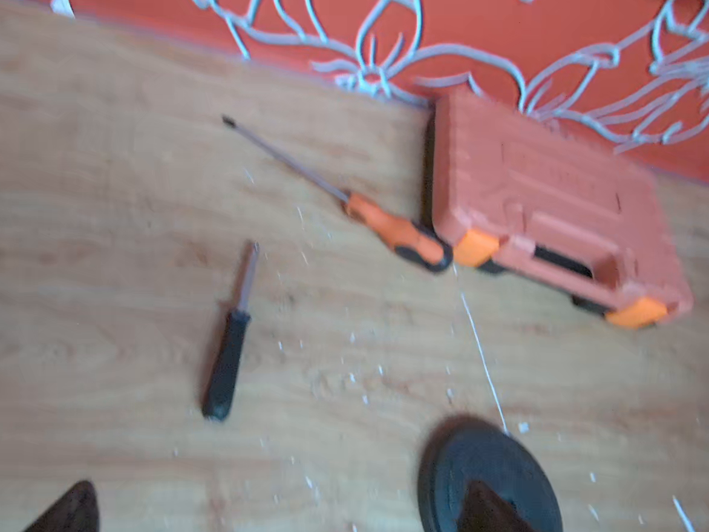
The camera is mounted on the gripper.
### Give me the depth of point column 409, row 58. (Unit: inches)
20.4in

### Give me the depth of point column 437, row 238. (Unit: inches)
15.7in

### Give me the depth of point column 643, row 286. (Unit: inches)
17.4in

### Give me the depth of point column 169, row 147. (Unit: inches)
14.2in

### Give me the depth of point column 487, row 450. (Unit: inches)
13.1in

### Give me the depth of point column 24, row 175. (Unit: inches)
11.4in

